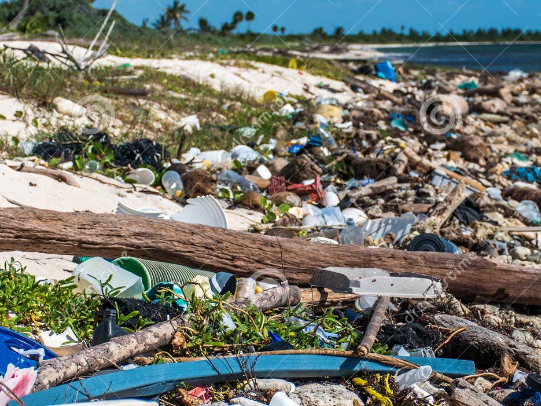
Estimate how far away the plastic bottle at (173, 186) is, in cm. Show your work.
Endpoints: (172, 170), (172, 198)
Actual size ≈ 24.9 cm
Apparent size = 198 − 170 = 28 px
Focal length ≈ 750 px
Distance = focal length × actual size ÷ apparent size = 750 × 24.9 ÷ 28 = 667.0 cm
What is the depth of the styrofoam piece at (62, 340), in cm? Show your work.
Endpoints: (38, 334), (85, 347)
Actual size ≈ 22.5 cm
Apparent size = √((85 − 38)² + (347 − 334)²) = 49 px
Distance = focal length × actual size ÷ apparent size = 750 × 22.5 ÷ 49 = 344.4 cm
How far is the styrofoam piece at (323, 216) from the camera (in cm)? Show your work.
Endpoints: (301, 221), (345, 219)
Actual size ≈ 37.5 cm
Apparent size = √((345 − 301)² + (221 − 219)²) = 44 px
Distance = focal length × actual size ÷ apparent size = 750 × 37.5 ÷ 44 = 639.2 cm
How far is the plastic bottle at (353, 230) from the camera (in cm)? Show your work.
Endpoints: (351, 218), (351, 245)
Actual size ≈ 20.1 cm
Apparent size = 245 − 218 = 27 px
Distance = focal length × actual size ÷ apparent size = 750 × 20.1 ÷ 27 = 558.3 cm
